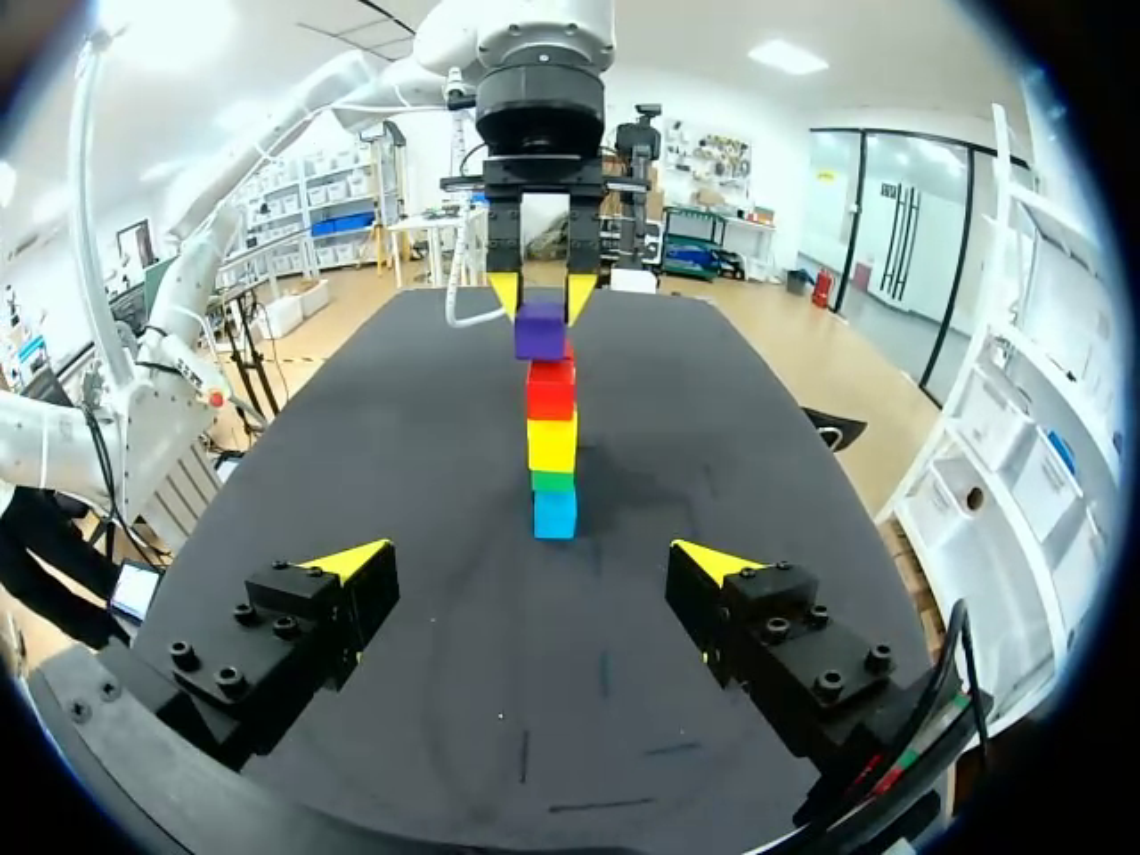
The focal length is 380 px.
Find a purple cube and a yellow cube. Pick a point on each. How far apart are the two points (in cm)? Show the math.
Purple cube: at (540, 321), depth ≈ 22.6 cm
Yellow cube: at (553, 440), depth ≈ 24.3 cm
Gap in the image plane ≈ 7.4 cm
Depth gap = 24.3 - 22.6 = 1.7 cm
Total distance = √(gap in the image plane² + depth gap²) = √(7.4² + 1.7²) = 7.6 cm
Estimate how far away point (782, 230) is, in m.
3.738
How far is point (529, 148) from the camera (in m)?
0.182
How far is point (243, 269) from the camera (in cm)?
325.0
